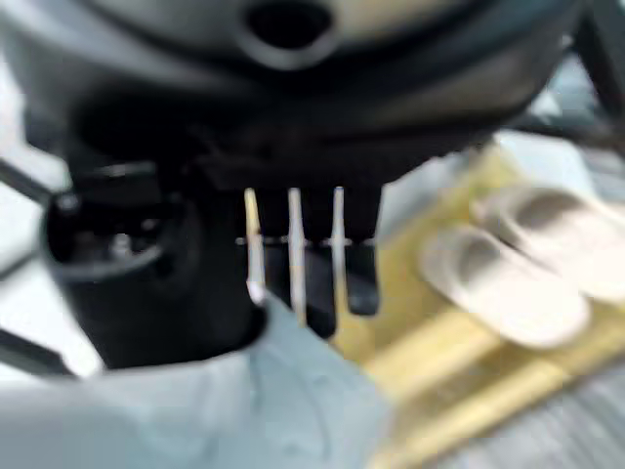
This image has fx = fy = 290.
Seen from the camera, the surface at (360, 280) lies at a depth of 12 cm.
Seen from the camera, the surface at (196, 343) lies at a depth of 7 cm.
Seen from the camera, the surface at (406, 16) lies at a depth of 4 cm.
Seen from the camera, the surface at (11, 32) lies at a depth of 4 cm.
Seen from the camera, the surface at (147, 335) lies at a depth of 7 cm.
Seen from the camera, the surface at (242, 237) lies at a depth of 11 cm.
